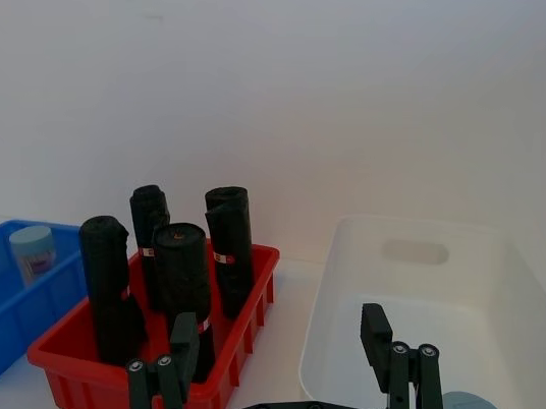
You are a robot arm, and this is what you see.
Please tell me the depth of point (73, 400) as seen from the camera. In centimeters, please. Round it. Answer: approx. 37 cm
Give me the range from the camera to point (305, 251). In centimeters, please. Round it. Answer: approx. 62 cm
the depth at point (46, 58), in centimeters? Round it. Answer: approx. 61 cm
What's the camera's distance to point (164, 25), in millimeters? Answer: approx. 540 mm
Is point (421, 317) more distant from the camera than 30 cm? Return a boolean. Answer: true
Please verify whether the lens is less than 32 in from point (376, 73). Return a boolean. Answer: true
